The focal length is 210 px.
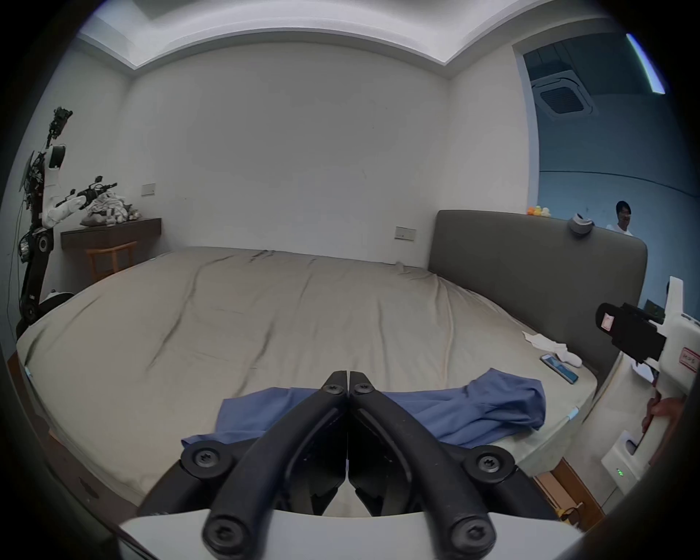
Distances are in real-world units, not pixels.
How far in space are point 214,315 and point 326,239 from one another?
1.075 metres

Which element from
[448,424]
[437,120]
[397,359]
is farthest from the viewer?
[437,120]

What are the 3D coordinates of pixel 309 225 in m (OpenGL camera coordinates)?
(-0.295, 0.398, -1.437)

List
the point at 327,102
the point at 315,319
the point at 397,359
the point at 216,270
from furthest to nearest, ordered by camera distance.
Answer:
1. the point at 327,102
2. the point at 216,270
3. the point at 315,319
4. the point at 397,359

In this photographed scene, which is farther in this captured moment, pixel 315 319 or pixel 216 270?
pixel 216 270

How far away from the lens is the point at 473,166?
1144 mm

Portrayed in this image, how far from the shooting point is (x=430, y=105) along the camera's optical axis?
1.253m

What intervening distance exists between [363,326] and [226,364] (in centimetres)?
38.7

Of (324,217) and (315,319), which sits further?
(324,217)

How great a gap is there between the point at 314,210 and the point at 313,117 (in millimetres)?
719

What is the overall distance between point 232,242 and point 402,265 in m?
1.302

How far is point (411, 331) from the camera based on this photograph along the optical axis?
613mm

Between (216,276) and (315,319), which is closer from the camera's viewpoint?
(315,319)

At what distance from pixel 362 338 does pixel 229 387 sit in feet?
1.153

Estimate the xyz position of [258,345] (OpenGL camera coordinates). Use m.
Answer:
(-0.218, -0.151, -0.445)

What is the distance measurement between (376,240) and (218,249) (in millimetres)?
1176

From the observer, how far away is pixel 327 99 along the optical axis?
1145mm

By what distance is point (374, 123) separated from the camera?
1.264 metres

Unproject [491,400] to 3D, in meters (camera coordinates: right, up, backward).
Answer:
(0.243, -0.206, -0.266)

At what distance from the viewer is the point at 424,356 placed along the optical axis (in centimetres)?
49.2

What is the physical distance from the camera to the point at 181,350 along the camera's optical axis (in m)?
0.352

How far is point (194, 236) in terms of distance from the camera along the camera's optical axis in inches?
50.66

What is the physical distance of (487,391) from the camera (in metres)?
0.288
